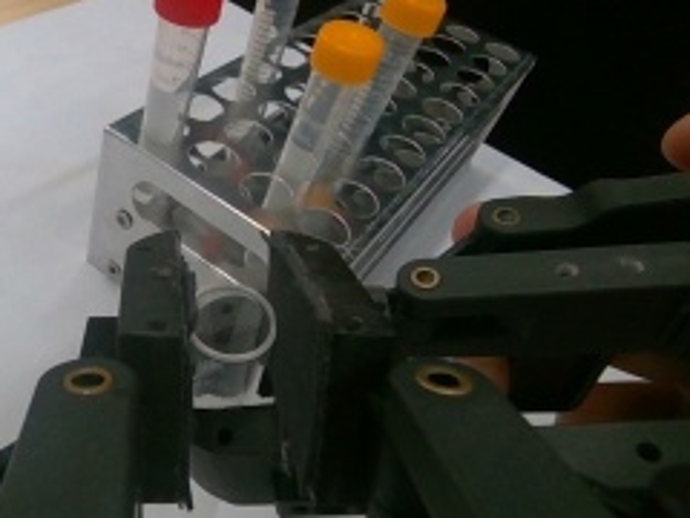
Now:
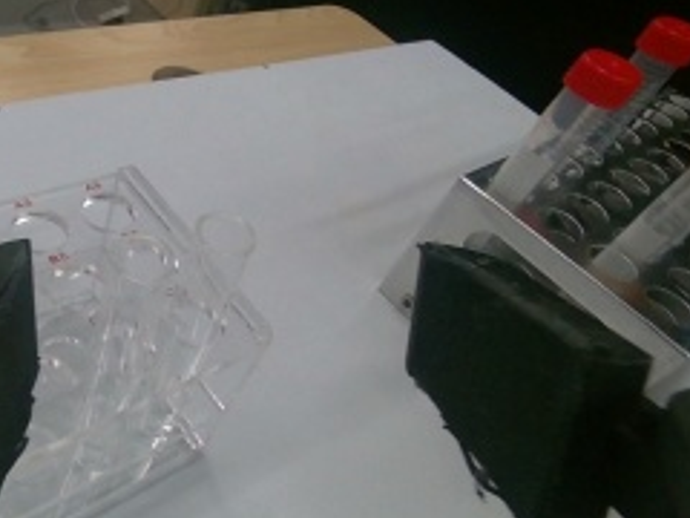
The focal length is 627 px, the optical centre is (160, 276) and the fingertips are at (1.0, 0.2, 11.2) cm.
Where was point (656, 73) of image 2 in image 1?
out of view
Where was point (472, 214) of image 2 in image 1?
[129, 165]
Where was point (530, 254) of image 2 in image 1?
[183, 197]
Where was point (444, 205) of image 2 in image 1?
[103, 161]
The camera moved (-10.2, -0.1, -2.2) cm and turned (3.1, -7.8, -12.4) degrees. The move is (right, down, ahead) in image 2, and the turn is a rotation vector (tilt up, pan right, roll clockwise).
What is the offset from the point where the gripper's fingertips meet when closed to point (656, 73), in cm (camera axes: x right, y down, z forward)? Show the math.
Match in image 1: out of view, so can't triangulate
Estimated depth ≈ 25.8 cm
Right of the camera ≈ 20.7 cm
Down from the camera ≈ -8.5 cm
From the fingertips = (right, down, depth) − fingertips = (20.7, -8.5, 25.8) − (1.0, 0.2, 11.2) = (19.7, -8.7, 14.6) cm
Would the fingertips close on that exact spot? no
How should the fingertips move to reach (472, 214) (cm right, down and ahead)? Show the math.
Match in image 1: (129, 165)
Lens distortion: small
With the camera's turn undone = (129, 165) rotated by (-3.1, 7.8, 12.4) degrees = (235, 204)
Shift in x = 235 − 472 = -237 px
Pixels from centre = 235 − 160 = 75 px
Depth = (focal length × move right − pixels from centre × move ahead) / shift = (627 × (-10.2) − 75 × (-2.2)) / (-237) = (-6395.4 − (-165)) / (-237) = -6230.4 / (-237) = 26.3 cm
Right of the camera = (x − centre x) × depth / focal length = (472 − 160) × 26.3 / 627 = 13.1 cm
Down from the camera = (y − centre y) × depth / focal length = (214 − 276) × 26.3 / 627 = -2.6 cm
From the fingertips = (right, down, depth) − fingertips = (13.1, -2.6, 26.3) − (1.0, 0.2, 11.2) = (12.1, -2.8, 15.1) cm
Would the fingertips close on that exact spot? no
